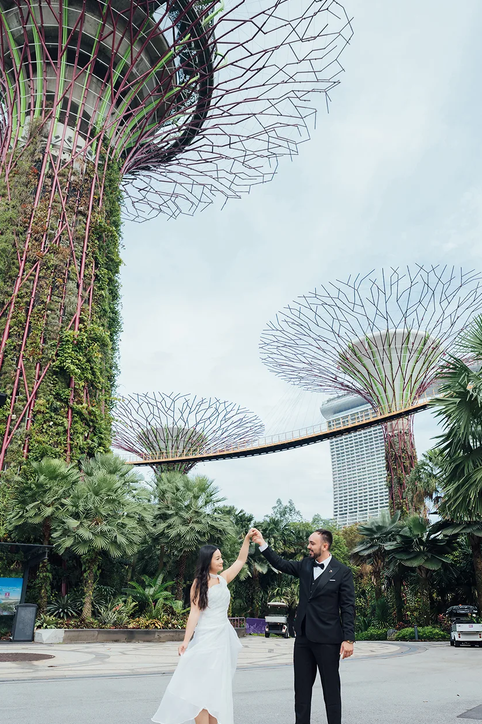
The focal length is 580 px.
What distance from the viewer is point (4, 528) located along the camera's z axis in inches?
731

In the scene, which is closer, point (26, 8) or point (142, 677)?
point (142, 677)

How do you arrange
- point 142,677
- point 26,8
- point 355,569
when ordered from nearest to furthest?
point 142,677
point 26,8
point 355,569

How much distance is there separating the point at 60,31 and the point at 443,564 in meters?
27.7

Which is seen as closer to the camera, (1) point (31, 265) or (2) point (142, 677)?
(2) point (142, 677)

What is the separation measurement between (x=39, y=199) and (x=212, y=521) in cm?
1526

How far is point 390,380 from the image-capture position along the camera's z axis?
33.8 meters

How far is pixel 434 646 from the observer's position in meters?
19.6

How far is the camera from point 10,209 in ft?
79.8

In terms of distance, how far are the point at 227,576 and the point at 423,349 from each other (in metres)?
30.1

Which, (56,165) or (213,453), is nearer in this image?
(56,165)

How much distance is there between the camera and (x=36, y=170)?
83.6ft

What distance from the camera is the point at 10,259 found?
23.5 metres

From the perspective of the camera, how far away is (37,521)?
57.6ft

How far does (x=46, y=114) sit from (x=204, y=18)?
8267mm

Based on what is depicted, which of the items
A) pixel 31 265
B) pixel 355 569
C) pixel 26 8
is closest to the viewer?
pixel 31 265

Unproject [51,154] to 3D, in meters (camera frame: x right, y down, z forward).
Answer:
(-8.27, -9.01, 25.87)

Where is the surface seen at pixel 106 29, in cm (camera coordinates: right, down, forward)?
(-652, -1617, 2910)

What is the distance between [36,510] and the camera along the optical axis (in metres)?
17.7

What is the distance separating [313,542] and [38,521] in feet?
49.8

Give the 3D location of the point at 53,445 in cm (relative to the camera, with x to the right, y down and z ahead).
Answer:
(-685, 304, 2111)

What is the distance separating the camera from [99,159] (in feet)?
88.7

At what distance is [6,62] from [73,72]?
3.46m
